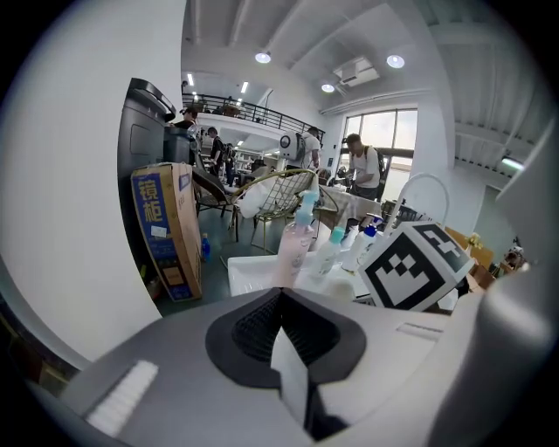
Question: Let me check the distance from the spot at (246, 168) to the spot at (332, 166). Report lengths in centimeters. Round it. Reply in plain English.
Answer: About 413 centimetres apart.

Question: Camera-wise, the spot at (352, 202) or the spot at (181, 176), which is closer? Reply in plain English.
Answer: The spot at (181, 176) sits closer.

Question: closest to cam between the spot at (162, 200) and the spot at (332, 166)? Reply in plain English.
Answer: The spot at (162, 200) is closest.

Question: Compare the spot at (246, 168) with the spot at (278, 343): which one is closer to the camera? Reply in plain English.
Answer: The spot at (278, 343) is closer.

Question: Tell me if the spot at (358, 110) is beyond 200 centimetres from the camera. True or false?
Answer: True

